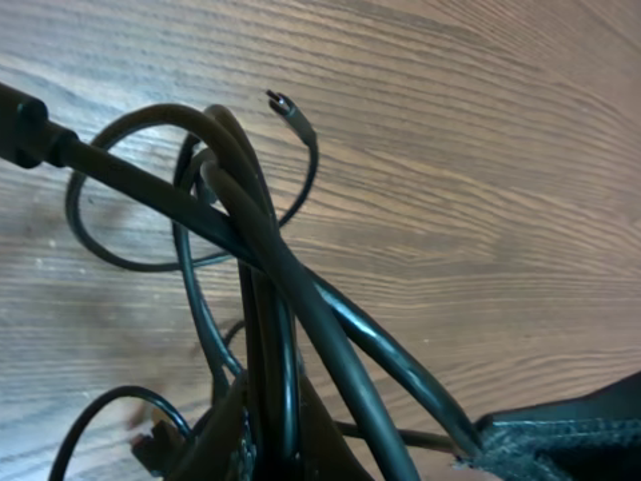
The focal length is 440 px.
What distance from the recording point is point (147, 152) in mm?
226

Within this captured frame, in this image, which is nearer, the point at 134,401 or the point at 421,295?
the point at 134,401

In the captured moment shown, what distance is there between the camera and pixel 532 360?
46.4 cm

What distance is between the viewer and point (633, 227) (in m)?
0.579

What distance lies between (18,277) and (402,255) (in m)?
0.256

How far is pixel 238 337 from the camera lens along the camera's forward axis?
26.4cm

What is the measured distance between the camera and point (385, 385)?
1.123ft

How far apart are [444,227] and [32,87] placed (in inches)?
11.91

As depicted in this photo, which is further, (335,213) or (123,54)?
(335,213)

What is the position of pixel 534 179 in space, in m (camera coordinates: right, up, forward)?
(0.208, 0.060, 0.444)

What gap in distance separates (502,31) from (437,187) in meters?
0.162

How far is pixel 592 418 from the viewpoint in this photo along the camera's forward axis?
12.3cm

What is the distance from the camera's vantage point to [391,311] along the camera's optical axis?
0.341 m

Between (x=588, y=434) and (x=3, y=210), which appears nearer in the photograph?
(x=588, y=434)

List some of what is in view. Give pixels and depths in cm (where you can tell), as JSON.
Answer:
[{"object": "small plug", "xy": [286, 108], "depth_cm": 26.7}, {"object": "cables", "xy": [267, 254]}]

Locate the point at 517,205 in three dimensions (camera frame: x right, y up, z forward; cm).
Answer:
(18.5, 3.4, 42.9)

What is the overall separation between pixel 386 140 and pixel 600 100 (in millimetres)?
329

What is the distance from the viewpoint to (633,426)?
0.127 metres
